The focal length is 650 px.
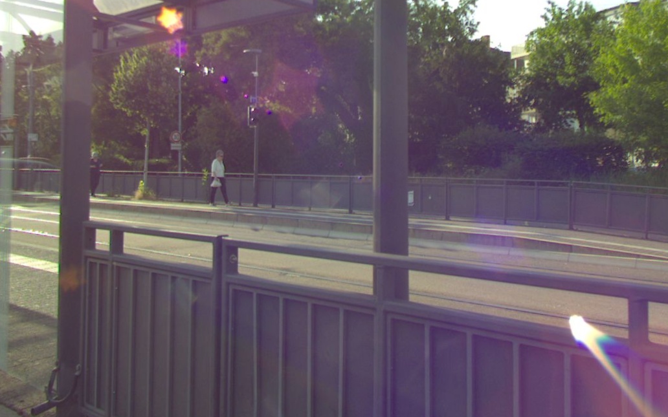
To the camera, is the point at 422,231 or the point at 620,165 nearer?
the point at 422,231

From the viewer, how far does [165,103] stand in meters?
21.1

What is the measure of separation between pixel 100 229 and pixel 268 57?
14.2 m

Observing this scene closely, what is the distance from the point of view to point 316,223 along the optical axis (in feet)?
45.9

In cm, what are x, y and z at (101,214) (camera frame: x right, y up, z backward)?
(-698, -16, -1931)

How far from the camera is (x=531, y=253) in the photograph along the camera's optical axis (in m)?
11.0

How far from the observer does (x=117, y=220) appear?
17.9 meters

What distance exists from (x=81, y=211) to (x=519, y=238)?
14300 millimetres

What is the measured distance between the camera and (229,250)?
11.8m

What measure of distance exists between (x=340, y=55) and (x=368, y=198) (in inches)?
582

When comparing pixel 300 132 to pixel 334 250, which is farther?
pixel 300 132

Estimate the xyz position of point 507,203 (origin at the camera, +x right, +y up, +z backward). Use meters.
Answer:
(3.74, 0.12, -14.21)

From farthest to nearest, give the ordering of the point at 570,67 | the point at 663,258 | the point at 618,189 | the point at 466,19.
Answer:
1. the point at 466,19
2. the point at 570,67
3. the point at 618,189
4. the point at 663,258

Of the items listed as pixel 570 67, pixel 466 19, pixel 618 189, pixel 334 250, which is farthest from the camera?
pixel 466 19

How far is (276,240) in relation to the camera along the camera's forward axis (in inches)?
531

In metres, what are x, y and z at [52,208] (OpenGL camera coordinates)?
(-9.35, -0.01, -21.19)

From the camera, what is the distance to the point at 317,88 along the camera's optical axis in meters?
31.0

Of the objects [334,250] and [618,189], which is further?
[618,189]

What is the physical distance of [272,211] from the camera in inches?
709

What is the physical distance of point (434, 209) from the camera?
15.4 m

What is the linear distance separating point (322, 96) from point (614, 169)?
14.5m

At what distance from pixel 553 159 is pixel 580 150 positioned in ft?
3.31

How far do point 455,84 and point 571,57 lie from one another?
5.60 metres
